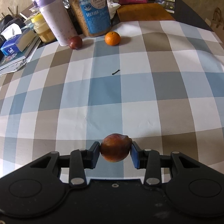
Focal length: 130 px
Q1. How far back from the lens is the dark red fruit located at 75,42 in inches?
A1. 11.7 inches

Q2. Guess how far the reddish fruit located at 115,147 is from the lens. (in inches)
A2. 5.1 inches

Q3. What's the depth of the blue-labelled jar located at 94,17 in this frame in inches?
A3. 10.3 inches

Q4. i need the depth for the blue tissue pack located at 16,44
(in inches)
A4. 13.1 inches

